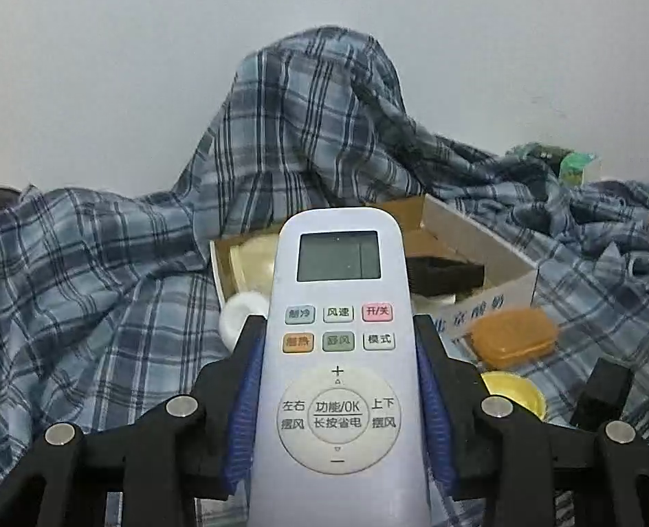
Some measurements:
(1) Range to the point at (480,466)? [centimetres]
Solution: That's 6.9 centimetres.
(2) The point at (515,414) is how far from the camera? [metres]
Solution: Its depth is about 0.075 metres.
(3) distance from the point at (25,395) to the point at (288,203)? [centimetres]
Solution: Looks like 30.1 centimetres.
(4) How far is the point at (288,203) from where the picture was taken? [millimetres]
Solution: The point at (288,203) sits about 420 millimetres away.
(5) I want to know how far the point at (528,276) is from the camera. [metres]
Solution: Looks like 0.309 metres.
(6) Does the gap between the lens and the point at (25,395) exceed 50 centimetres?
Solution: No.
